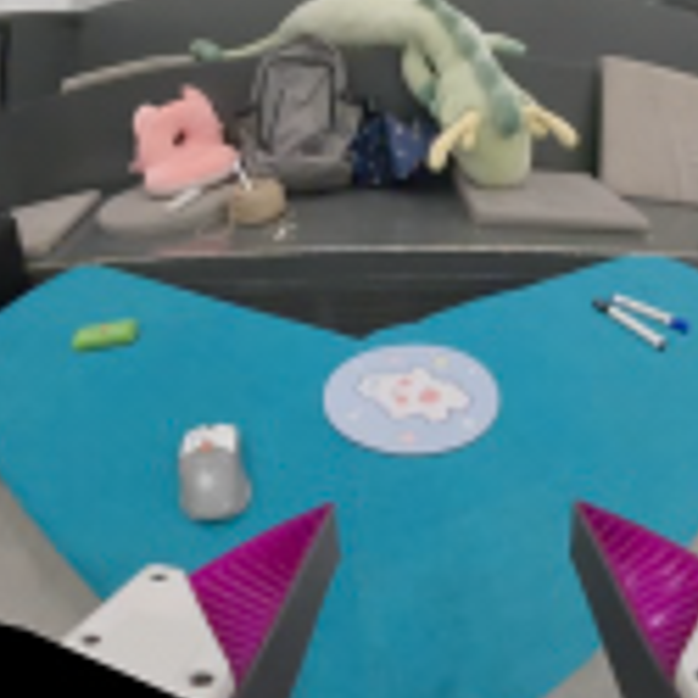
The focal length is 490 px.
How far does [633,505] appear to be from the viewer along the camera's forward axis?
402 mm

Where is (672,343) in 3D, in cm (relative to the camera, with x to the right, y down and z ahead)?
(48.9, -0.5, 63.0)

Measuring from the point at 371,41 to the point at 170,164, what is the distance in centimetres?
67.4

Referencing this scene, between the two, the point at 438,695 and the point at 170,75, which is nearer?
the point at 438,695

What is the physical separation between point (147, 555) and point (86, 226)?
44.77 inches

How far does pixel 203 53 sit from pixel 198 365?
59.44 inches

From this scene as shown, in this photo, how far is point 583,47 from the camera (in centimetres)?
158.5

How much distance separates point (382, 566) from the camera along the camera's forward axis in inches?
15.16

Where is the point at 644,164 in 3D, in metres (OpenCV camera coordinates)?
(0.913, -0.592, 1.264)

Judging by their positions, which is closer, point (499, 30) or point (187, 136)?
point (187, 136)

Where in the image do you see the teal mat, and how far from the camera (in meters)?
(393, 544), 0.403 meters

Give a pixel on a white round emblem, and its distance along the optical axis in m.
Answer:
[410,399], 0.562 m

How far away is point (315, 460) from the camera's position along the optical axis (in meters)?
0.496

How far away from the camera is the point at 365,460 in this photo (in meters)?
0.491

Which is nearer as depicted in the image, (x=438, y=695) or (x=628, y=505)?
(x=438, y=695)

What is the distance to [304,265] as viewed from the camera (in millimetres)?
985

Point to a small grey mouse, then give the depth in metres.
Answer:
[214,477], 0.438 metres

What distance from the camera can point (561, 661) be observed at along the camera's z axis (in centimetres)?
28.8

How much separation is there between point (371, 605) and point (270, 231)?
88.1cm

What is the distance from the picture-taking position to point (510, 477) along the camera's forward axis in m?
0.454
